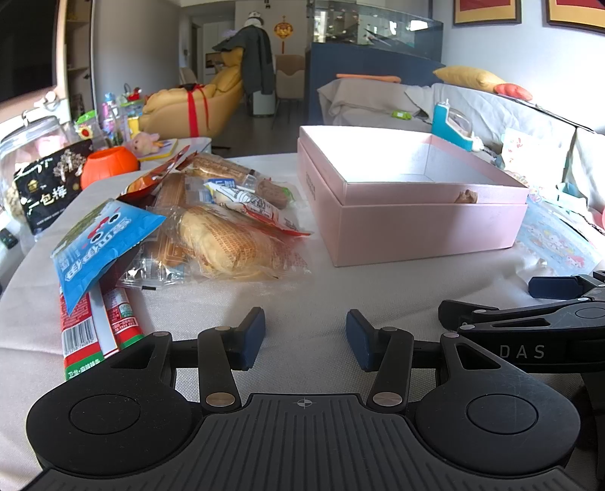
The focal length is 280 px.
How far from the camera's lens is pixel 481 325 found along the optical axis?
0.114 metres

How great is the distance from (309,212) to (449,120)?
90.5 cm

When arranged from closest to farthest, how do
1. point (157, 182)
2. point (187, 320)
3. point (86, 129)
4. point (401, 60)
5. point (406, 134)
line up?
point (187, 320)
point (157, 182)
point (406, 134)
point (86, 129)
point (401, 60)

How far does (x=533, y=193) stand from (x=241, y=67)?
1.755 metres

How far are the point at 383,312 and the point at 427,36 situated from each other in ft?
7.634

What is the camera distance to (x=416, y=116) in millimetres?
1519

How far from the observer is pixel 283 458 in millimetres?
43

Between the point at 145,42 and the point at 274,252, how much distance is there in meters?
4.401

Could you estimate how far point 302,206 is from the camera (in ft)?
0.963

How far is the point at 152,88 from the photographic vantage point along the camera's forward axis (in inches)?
126.65

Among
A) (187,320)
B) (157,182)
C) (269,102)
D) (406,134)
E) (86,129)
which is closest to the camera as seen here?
(187,320)

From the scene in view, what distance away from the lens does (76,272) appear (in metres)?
0.148

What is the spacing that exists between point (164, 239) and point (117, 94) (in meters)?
3.555

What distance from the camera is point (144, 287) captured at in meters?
0.178

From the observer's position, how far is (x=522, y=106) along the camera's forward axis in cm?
82.1

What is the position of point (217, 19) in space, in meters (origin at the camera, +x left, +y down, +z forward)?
(1.687, -4.563, 4.009)

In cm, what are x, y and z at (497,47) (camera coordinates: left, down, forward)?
(-114.6, -120.2, 103.6)

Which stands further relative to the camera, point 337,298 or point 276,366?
point 337,298

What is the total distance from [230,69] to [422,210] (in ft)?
6.439

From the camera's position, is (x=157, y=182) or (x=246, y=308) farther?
(x=157, y=182)

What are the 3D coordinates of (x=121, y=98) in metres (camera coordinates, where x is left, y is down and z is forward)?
(2.215, -1.869, 2.563)

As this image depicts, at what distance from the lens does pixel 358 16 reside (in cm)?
151.5

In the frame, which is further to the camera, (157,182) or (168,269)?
(157,182)
